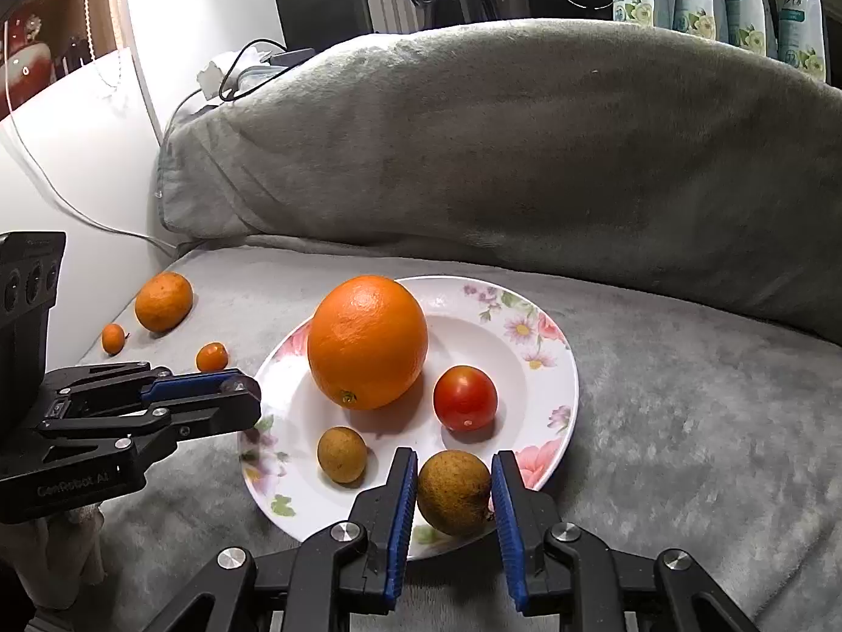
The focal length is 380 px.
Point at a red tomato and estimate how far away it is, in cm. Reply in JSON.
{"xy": [465, 397], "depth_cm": 17.5}
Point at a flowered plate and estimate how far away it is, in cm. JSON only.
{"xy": [483, 326], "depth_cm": 22.2}
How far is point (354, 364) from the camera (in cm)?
17.0
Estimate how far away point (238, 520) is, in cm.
16.7
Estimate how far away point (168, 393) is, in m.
0.15
